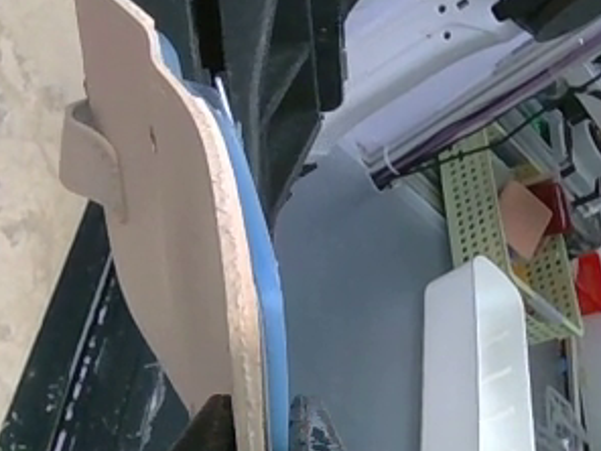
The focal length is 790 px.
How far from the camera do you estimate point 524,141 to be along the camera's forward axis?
1.490 metres

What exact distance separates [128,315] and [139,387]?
0.060 m

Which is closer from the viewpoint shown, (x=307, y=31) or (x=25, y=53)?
(x=307, y=31)

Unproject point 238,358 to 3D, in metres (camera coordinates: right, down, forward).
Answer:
(-0.009, 0.019, 0.114)

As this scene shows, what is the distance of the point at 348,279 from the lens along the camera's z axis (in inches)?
34.35

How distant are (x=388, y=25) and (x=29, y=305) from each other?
326 millimetres

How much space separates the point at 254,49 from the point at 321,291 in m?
0.656

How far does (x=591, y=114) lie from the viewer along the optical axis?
37.09 inches

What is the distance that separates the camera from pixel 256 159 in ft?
0.598

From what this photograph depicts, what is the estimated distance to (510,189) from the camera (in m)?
1.086

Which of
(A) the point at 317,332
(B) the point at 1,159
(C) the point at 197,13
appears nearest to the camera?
(C) the point at 197,13

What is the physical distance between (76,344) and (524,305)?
2.007 ft

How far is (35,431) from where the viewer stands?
1.738 feet

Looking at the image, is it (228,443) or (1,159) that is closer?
(228,443)

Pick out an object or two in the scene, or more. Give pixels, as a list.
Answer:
- tan cover [171,254]

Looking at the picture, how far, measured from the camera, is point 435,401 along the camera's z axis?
84.5cm

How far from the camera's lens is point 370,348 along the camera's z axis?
845 millimetres

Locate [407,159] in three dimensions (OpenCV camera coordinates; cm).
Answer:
(13.6, -8.2, 101.1)
